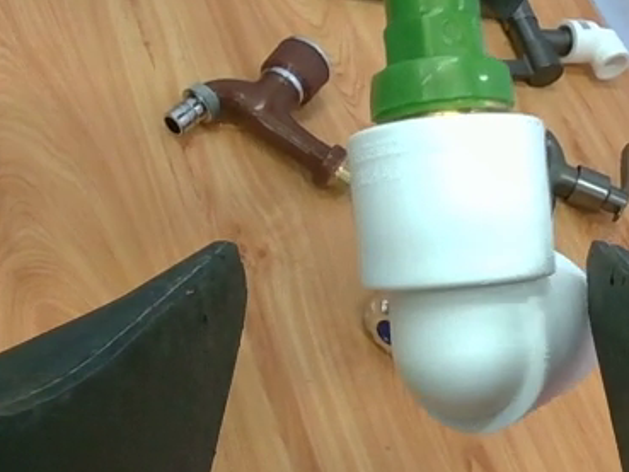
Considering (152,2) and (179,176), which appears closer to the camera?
(179,176)

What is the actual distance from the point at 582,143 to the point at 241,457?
373 millimetres

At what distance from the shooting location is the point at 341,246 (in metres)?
0.435

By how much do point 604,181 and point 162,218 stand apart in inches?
12.20

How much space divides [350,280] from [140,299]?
0.310 metres

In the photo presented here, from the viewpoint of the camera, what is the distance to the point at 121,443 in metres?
0.097

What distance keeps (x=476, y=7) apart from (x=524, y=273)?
0.163 feet

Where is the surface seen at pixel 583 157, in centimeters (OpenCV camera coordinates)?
(21.7, -6.3, 56.1)

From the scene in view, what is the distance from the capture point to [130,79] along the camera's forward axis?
44.1cm

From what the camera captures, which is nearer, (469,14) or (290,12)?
(469,14)

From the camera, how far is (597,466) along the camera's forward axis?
1.379 feet

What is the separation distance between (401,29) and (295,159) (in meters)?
0.313

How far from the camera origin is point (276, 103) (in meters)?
0.441

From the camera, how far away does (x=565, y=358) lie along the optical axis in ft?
0.427

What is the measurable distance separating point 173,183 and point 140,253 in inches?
1.86

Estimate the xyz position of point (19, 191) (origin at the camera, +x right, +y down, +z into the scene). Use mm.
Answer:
(-143, -23, 383)

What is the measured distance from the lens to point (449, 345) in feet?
0.396

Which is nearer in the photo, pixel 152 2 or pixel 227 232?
pixel 227 232

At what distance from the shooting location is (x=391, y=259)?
0.407ft

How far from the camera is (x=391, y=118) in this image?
13.0cm

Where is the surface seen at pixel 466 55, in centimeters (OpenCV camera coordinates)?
(2.7, -3.2, 12.5)

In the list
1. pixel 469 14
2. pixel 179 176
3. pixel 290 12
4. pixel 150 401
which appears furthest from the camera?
pixel 290 12

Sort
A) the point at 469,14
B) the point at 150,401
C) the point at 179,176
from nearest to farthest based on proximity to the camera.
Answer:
the point at 150,401 → the point at 469,14 → the point at 179,176
